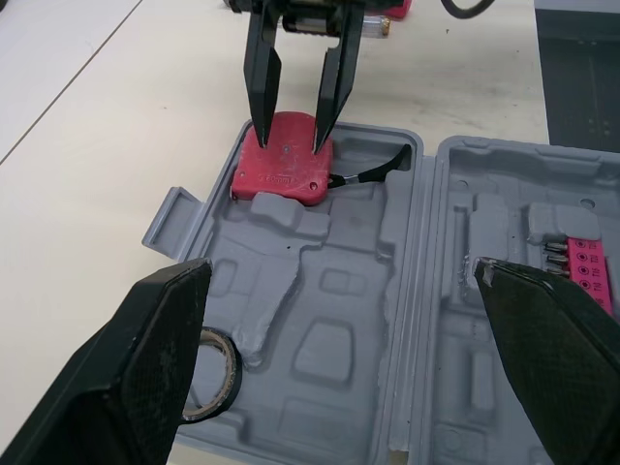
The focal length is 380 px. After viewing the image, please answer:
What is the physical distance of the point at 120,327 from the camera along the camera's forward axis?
0.209ft

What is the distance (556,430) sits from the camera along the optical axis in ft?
0.229

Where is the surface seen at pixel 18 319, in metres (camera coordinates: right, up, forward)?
(-0.172, -0.049, 0.220)

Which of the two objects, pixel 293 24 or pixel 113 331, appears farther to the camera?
pixel 293 24

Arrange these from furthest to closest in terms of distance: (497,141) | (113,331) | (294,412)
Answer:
1. (497,141)
2. (294,412)
3. (113,331)

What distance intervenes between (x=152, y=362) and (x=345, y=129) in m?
0.213

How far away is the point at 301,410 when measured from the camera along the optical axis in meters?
0.177

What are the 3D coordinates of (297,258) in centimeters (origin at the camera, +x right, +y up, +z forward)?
(-0.9, -1.3, 21.4)

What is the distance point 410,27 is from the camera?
0.343m

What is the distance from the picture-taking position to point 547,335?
2.84 inches

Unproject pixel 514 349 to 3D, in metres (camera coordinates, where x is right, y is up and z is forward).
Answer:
(0.044, -0.025, 0.083)

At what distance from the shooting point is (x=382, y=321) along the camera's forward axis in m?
0.194

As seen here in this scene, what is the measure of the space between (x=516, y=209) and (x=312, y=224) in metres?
0.118

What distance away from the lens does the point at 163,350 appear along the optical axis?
6.8 centimetres

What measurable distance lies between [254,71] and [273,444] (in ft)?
0.596

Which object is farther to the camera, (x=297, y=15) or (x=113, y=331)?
(x=297, y=15)

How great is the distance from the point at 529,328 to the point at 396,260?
0.119m

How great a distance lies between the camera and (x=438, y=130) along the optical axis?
0.272m

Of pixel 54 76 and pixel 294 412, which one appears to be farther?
pixel 54 76

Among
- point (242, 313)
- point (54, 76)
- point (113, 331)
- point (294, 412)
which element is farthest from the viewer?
point (54, 76)

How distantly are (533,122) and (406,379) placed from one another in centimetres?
21.1

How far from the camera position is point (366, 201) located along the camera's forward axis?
23.3cm

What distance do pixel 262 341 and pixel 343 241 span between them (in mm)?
73
